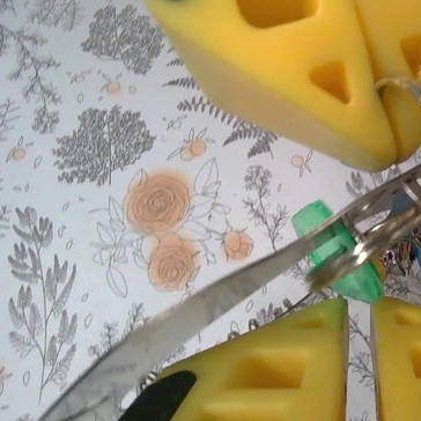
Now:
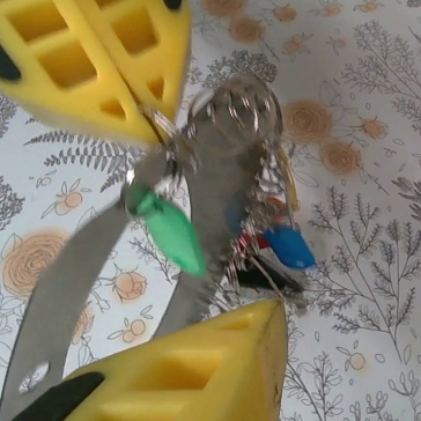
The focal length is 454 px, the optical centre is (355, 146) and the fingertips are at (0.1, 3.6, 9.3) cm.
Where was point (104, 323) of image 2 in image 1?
[208, 275]
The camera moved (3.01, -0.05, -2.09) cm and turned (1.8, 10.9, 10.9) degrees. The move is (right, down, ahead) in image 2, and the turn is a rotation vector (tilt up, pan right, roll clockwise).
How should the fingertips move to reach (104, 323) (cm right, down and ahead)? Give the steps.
In image 1: (208, 275)
Lens distortion: small, but the shift is too small to rely on once the turn is undone
Estimated depth: about 26.1 cm
Right of the camera: about -14.6 cm
Down from the camera: about 10.3 cm
From the fingertips = (right, down, depth) - fingertips = (-14.6, 10.3, 26.1) - (0.1, 3.6, 9.3) = (-14.7, 6.7, 16.8) cm
Between the fingers? no
